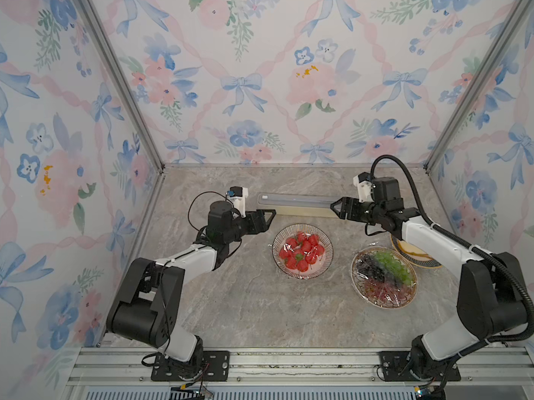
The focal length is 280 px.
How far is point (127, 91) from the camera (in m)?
0.973
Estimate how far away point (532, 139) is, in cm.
77.2
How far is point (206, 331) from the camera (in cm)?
81.8
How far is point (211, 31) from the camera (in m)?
0.853
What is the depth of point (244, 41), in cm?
87.9
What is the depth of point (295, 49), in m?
0.901
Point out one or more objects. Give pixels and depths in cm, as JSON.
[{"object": "patterned fruit plate", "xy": [360, 290], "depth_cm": 86.3}, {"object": "black grapes", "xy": [368, 265], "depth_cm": 90.1}, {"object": "red grapes", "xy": [385, 293], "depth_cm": 84.1}, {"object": "green grapes", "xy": [388, 259], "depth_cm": 91.5}]
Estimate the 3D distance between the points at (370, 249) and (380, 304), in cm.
18.5
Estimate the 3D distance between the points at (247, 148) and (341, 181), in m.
0.420
